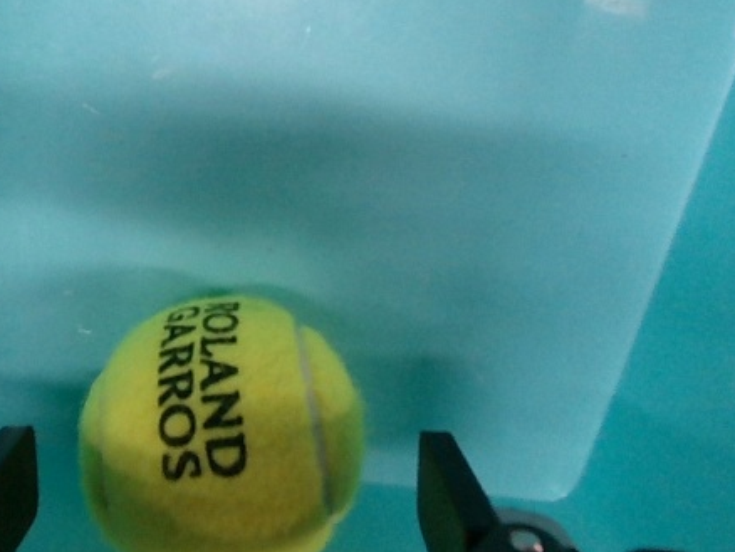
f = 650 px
Direction check: does moving the ball to the blue bin at (442,81) mean going left or right in the image?
right

Would you say the ball is narrower than 4.8 centimetres? Reply YES or NO.
NO

Which direction in the image, down or up, should the ball be moved toward the blue bin at (442,81)?
up

